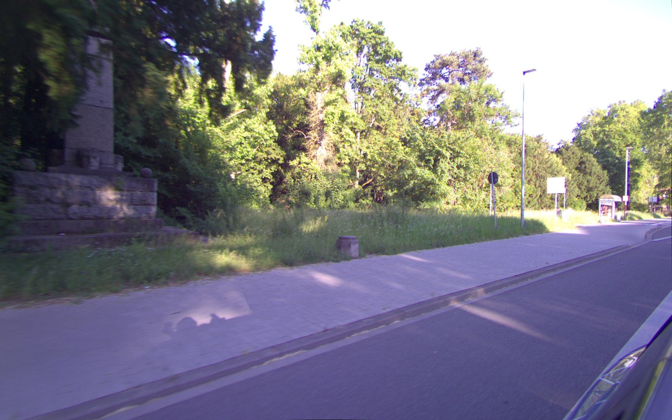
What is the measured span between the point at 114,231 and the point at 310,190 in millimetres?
20004

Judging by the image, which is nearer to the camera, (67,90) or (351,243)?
(67,90)

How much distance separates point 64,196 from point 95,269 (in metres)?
4.11

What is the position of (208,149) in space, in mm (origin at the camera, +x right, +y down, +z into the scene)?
(-5149, -2249, 14517)

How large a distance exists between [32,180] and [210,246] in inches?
171

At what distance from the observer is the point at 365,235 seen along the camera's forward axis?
10.7 metres

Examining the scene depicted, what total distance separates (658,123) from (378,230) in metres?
96.4

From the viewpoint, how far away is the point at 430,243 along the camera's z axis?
38.4ft

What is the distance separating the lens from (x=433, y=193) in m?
34.9

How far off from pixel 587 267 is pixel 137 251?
10.4m

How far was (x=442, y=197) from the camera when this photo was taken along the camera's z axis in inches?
1268

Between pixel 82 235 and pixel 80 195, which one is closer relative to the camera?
pixel 82 235

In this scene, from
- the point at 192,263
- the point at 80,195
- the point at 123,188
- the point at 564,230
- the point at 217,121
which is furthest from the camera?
the point at 564,230

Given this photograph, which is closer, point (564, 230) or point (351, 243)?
point (351, 243)

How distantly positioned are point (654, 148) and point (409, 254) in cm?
9639

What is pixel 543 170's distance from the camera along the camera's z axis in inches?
2775

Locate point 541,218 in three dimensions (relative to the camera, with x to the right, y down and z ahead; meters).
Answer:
(12.47, 0.74, 20.64)

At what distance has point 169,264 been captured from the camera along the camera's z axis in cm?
643

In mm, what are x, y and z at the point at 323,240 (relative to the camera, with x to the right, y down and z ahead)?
(-229, 902, 9503)

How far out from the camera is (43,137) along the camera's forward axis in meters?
12.8

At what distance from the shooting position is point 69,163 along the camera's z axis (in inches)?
371

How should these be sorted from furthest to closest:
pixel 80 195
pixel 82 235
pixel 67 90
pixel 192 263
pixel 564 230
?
pixel 564 230 > pixel 80 195 > pixel 82 235 > pixel 192 263 > pixel 67 90

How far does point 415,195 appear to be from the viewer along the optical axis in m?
35.7
